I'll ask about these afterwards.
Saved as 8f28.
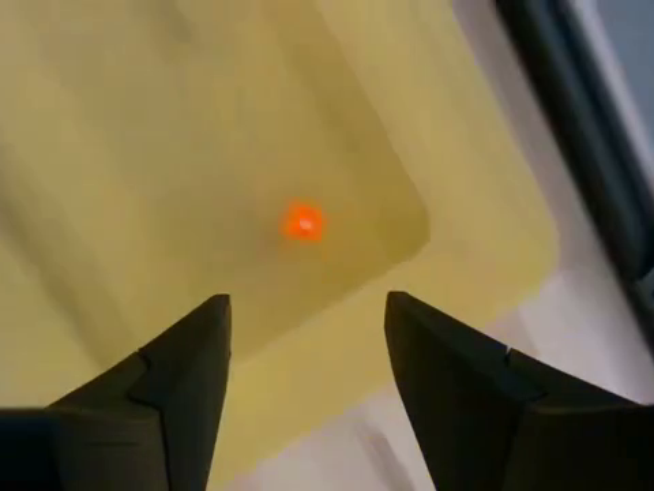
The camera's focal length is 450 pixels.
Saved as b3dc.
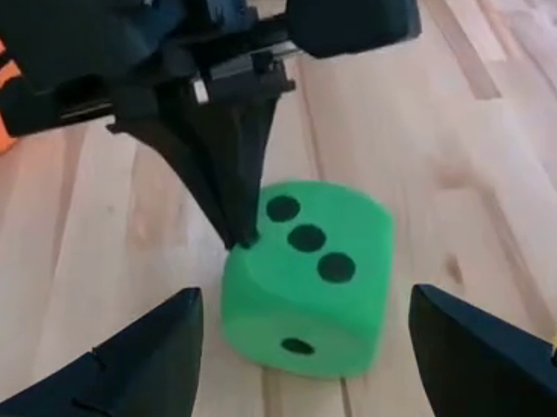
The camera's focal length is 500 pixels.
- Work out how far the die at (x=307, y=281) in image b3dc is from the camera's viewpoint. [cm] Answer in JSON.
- {"result_cm": 22.3}
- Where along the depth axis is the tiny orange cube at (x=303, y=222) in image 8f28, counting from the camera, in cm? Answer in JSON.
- {"result_cm": 21.3}
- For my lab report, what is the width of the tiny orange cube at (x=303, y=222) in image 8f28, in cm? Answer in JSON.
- {"result_cm": 1.8}
